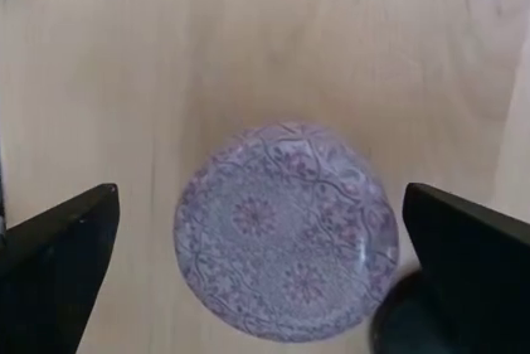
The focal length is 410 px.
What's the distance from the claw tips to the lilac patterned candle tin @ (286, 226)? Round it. Approximately 1 centimeter.
